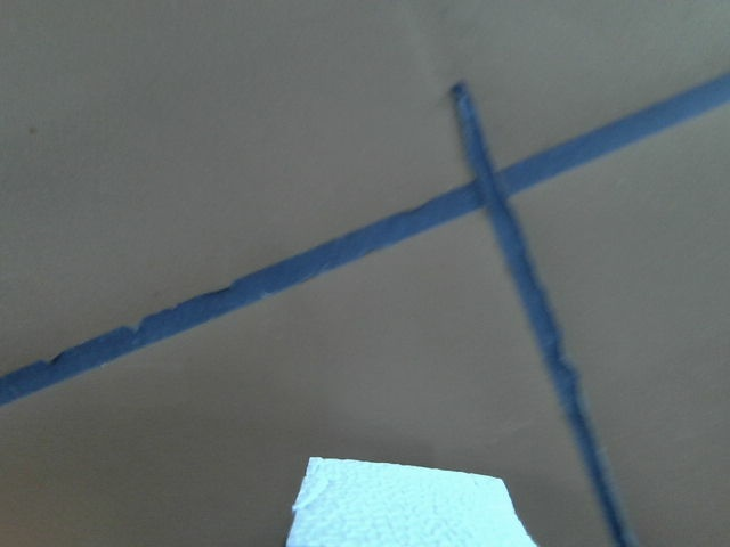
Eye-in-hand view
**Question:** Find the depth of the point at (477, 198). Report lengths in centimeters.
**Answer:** Roughly 18.9 centimeters.

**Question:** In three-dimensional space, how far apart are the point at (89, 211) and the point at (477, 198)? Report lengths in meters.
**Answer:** I get 0.137 meters.

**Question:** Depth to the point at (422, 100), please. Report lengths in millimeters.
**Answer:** 190 millimeters or so.

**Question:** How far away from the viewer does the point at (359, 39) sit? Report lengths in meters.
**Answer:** 0.190 meters or so.

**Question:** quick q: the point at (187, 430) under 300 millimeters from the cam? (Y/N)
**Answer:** Y.

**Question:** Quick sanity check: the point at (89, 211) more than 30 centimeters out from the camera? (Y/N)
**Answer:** N.

